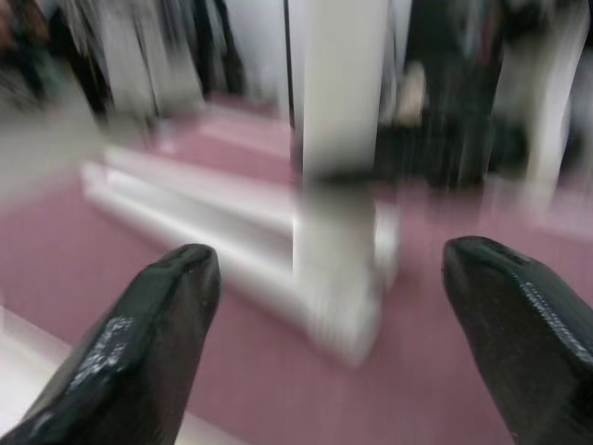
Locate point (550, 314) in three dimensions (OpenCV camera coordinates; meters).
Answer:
(0.041, 0.015, 0.062)

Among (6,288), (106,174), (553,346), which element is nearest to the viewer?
(553,346)

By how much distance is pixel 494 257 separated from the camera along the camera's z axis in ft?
0.259

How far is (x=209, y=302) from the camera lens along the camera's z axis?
93mm

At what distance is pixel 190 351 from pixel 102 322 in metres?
0.020

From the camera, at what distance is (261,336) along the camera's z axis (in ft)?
0.873

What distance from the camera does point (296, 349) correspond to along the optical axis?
0.256 metres

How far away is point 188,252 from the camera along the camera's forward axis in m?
0.089

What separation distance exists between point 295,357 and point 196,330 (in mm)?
184

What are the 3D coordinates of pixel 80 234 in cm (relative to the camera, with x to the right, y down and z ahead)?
(-22.6, 1.2, 38.6)

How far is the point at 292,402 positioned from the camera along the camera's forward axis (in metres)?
0.230

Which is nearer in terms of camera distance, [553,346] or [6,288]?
[553,346]

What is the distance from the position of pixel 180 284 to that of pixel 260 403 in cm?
18.8

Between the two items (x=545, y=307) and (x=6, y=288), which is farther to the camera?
(x=6, y=288)

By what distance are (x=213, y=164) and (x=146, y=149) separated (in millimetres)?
127

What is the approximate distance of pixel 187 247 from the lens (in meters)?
0.096

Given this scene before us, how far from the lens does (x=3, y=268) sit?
0.358 metres

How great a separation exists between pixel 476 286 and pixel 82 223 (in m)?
0.416

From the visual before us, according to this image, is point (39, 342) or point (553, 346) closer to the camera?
point (553, 346)

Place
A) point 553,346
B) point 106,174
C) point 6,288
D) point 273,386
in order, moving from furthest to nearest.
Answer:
point 106,174, point 6,288, point 273,386, point 553,346

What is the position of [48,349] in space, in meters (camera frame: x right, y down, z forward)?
(-0.185, 0.093, 0.276)

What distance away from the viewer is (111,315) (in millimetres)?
65

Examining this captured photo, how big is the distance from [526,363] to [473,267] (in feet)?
0.075
